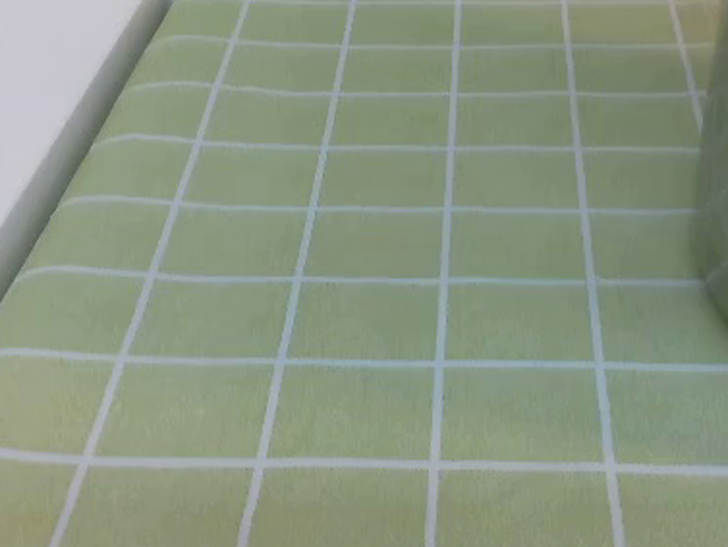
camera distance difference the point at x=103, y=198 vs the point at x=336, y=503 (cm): 12.4
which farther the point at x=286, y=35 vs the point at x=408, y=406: point at x=286, y=35
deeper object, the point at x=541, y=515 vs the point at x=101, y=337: point at x=101, y=337
